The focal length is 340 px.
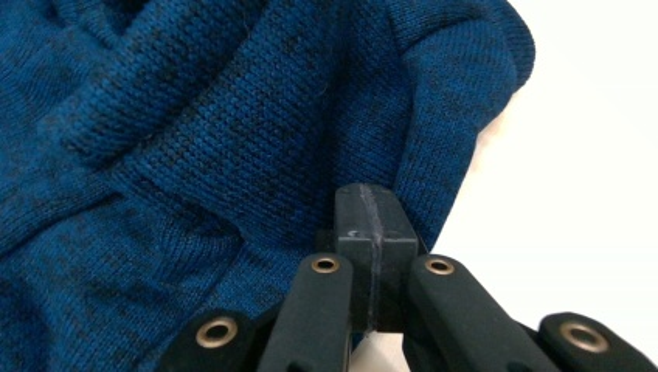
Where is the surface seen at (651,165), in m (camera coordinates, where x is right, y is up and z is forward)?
(0.119, 0.008, 0.124)

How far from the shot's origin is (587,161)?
0.413ft

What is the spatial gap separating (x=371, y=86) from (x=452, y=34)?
34mm

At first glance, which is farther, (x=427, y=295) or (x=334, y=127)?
(x=334, y=127)

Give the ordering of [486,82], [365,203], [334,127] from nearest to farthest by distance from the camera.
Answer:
1. [365,203]
2. [486,82]
3. [334,127]

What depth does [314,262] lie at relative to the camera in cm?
7.2

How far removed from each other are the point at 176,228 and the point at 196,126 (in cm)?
3.2

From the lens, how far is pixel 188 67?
0.098 meters

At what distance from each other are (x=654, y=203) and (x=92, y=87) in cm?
17.6

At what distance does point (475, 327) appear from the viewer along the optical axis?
53 mm

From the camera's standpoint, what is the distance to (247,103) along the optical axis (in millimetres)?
105

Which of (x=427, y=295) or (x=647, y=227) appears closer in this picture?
(x=427, y=295)

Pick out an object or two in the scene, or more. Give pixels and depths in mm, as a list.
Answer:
- knit [194, 140]: 104 mm

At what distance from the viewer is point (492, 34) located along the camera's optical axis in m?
0.121

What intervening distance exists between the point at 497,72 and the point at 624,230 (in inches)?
2.77

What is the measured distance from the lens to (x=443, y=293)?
0.203 ft

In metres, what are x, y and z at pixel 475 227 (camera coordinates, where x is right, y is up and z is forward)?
(0.053, -0.015, 0.121)

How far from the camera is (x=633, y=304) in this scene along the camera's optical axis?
4.19 inches
